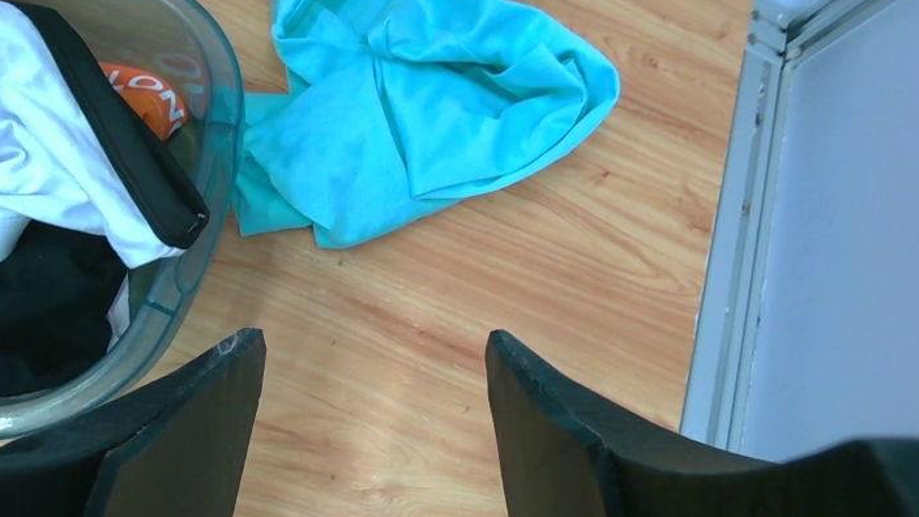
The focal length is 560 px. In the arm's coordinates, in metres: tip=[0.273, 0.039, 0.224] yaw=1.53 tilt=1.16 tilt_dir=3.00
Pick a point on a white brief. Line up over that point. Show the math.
White brief: pixel (5, 131)
Spot straight below the gripper: (309, 395)
Gap right in the image ≈ -0.147 m
Gap up in the image ≈ 0.106 m
Image right, in the arm's axes = (cos(yaw), sin(yaw)) = (cos(1.53), sin(1.53)) = (0.041, 0.999)
Image up, in the arm's axes = (-sin(yaw), cos(yaw)) = (-0.999, 0.041)
Move = gap right × image right + gap up × image up = -0.147 × (0.041, 0.999) + 0.106 × (-0.999, 0.041) = (-0.112, -0.143) m
Goal = tip + move = (0.273, 0.039) + (-0.112, -0.143) = (0.161, -0.104) m
Length of the move = √((-0.112)² + (-0.143)²) = 0.182 m
Lined up to begin with (within 0.02 m)? 0.182 ≥ 0.02, so no
